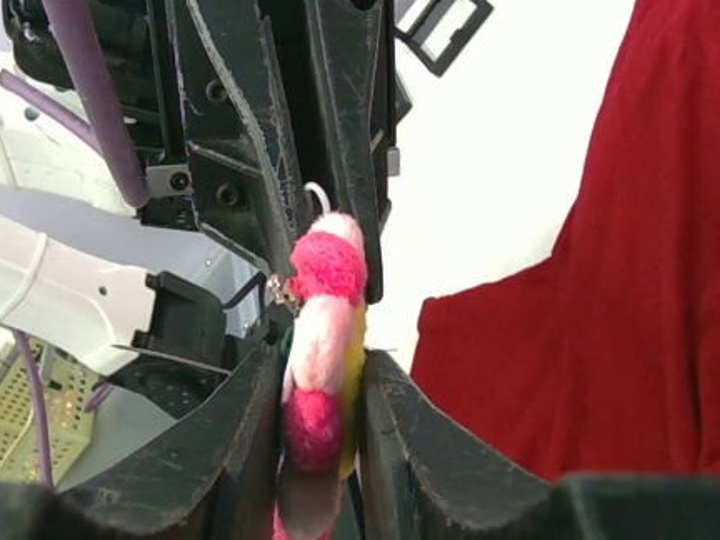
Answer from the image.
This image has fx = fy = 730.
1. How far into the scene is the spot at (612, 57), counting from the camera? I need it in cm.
Approximately 44.7 centimeters.
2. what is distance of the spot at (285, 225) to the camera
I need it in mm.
Depth: 157 millimeters.
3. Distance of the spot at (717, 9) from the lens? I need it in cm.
38.6 centimeters, roughly.
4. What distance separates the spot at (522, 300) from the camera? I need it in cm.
About 42.0 centimeters.
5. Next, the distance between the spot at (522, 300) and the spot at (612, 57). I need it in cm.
16.2 centimeters or so.
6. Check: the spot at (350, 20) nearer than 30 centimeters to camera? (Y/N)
Y.
